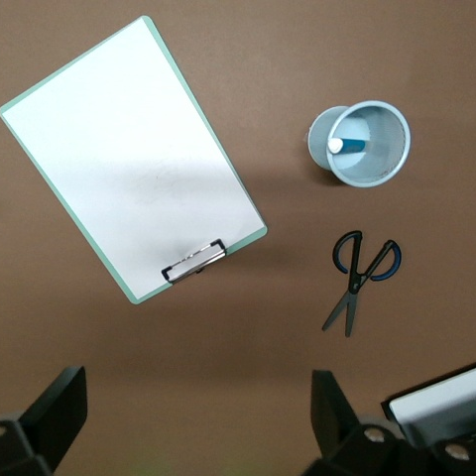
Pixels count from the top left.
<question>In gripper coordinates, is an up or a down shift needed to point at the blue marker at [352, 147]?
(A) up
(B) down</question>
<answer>(A)</answer>
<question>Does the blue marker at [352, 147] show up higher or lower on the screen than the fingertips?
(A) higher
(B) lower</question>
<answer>(A)</answer>
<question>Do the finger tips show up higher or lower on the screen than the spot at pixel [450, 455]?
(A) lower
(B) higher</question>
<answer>(B)</answer>
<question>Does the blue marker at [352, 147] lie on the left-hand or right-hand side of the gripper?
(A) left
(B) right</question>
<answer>(B)</answer>
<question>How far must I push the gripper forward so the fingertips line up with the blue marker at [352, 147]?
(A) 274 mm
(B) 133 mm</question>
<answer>(A)</answer>
